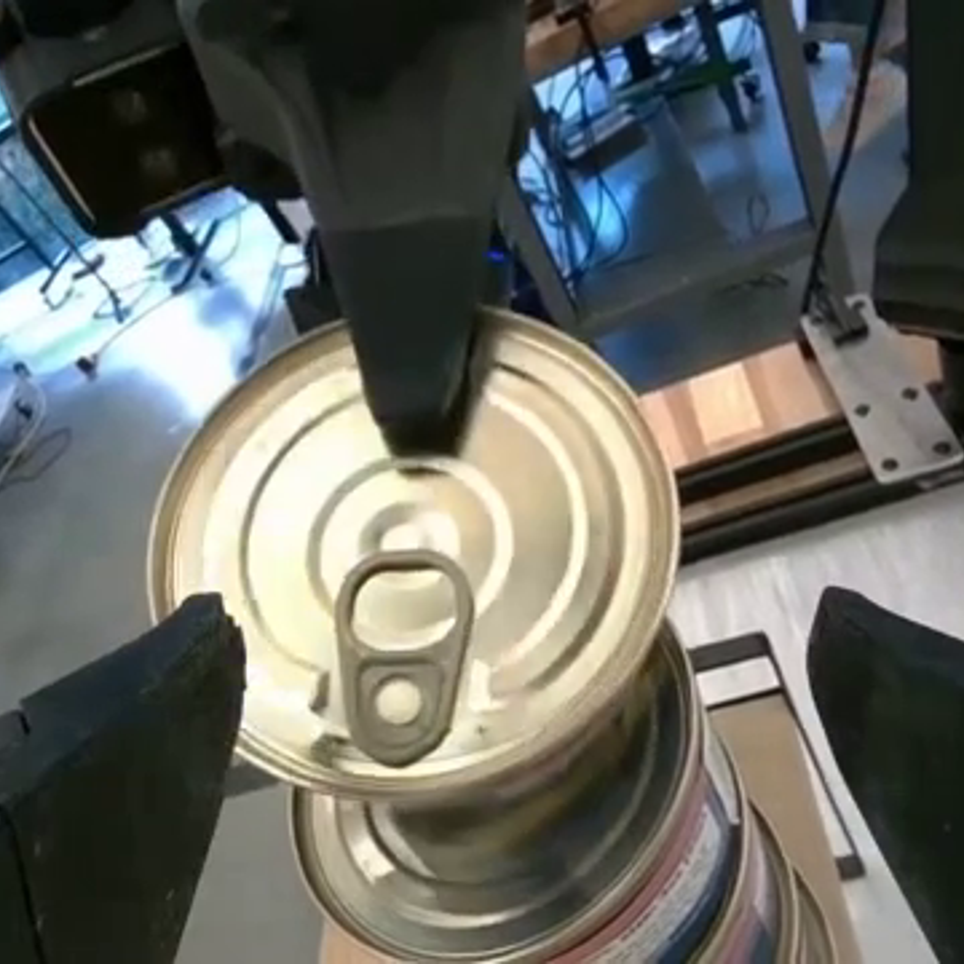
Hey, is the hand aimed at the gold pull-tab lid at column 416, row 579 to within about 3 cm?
yes
